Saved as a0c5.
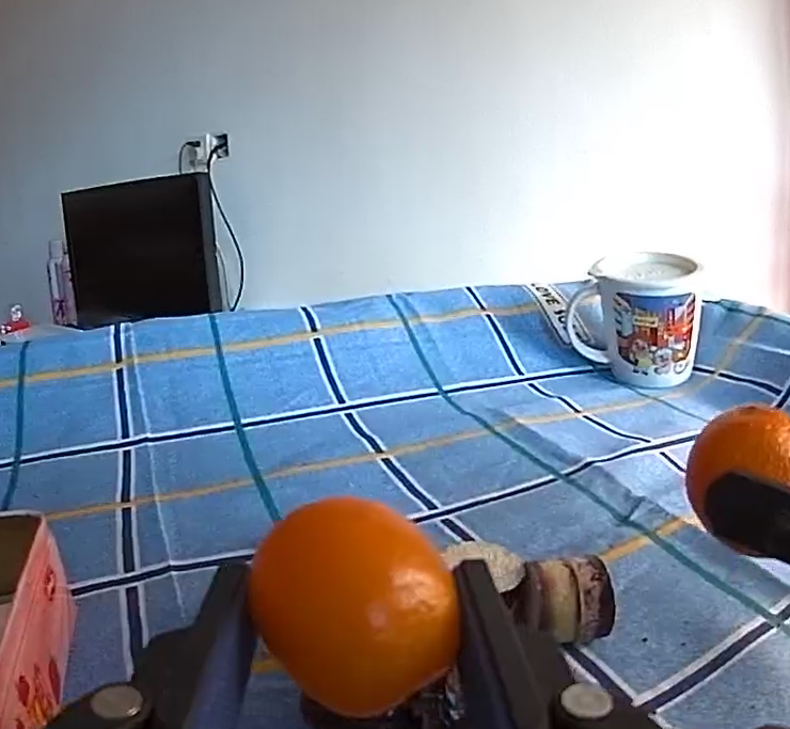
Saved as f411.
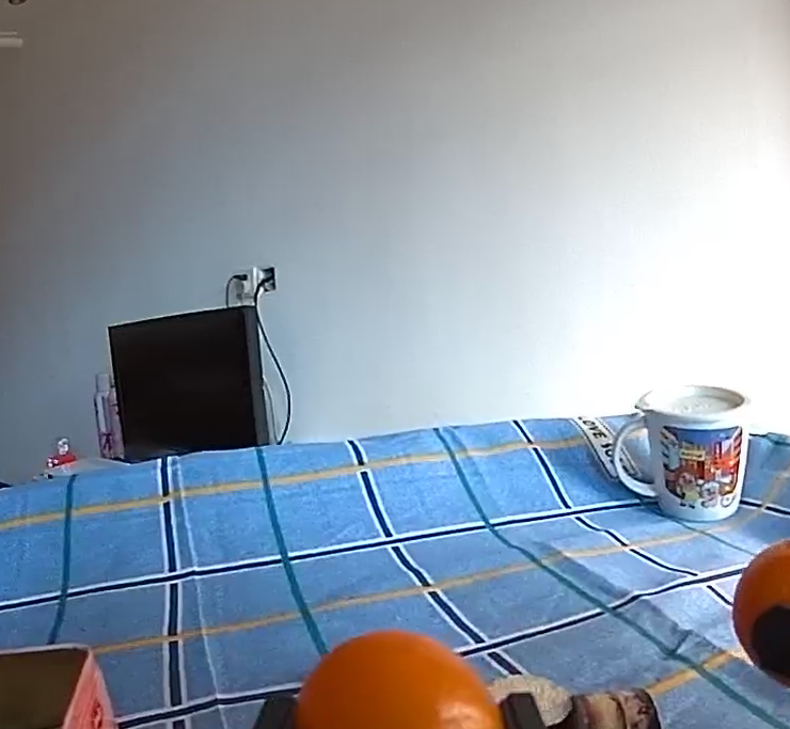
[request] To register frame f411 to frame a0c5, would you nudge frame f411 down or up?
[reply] up
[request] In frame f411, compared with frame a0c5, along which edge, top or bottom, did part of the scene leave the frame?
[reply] bottom
